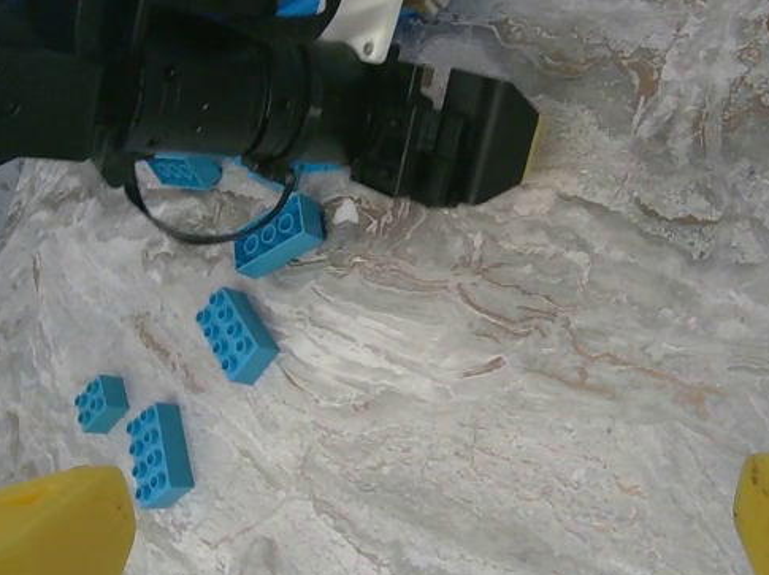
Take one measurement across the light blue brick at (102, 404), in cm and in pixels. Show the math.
True size ~ 3.6 cm
Edges: (85, 388), (118, 420)
Size in the image = sqrt((118 - 85)**2 + (420 - 388)**2) = 46 px
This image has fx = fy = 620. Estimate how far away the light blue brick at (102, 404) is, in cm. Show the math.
Distance from the camera = focal length * true size / size in the image = 620 * 3.6 / 46 = 48.5 cm
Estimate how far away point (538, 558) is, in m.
0.278
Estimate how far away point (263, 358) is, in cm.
40.0
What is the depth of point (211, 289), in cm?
46.3
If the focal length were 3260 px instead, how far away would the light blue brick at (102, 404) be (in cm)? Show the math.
Distance from the camera = focal length * true size / size in the image = 3260 * 3.6 / 46 = 255.1 cm
